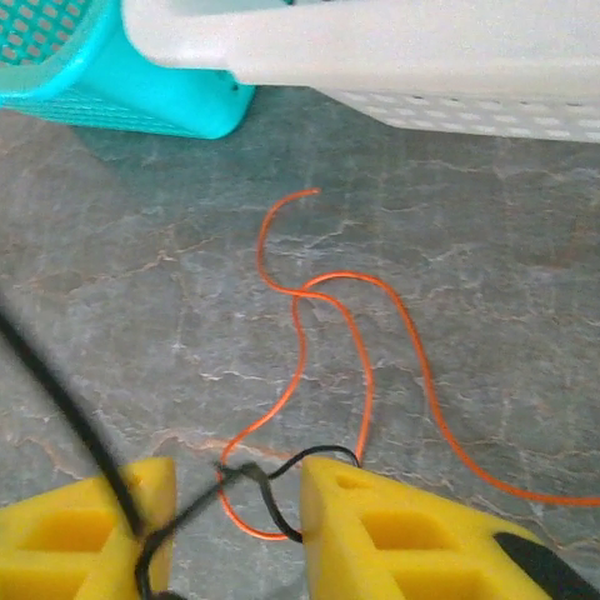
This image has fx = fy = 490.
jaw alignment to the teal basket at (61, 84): 5.7 centimetres left, 6.5 centimetres up.
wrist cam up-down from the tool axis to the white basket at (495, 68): 7.1 centimetres up.
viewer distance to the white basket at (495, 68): 7.1 centimetres.
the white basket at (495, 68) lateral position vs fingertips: 3.7 centimetres right.
